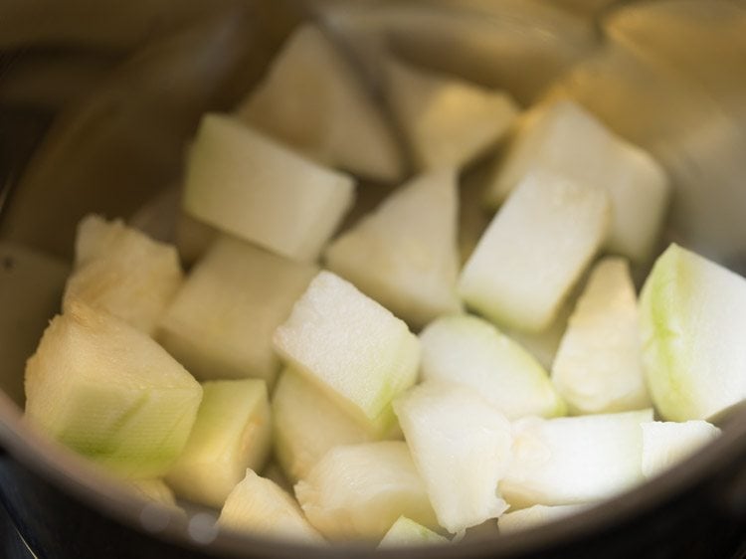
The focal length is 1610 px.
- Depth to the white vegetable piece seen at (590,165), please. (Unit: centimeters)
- ~38.8 cm
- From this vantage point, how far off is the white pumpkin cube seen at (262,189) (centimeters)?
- ~37.6 cm
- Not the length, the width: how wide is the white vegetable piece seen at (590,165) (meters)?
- ~0.033 m
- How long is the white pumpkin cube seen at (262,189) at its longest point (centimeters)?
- ~3.8 cm
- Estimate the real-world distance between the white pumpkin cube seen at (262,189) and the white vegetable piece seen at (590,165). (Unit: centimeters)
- ~7.9 cm
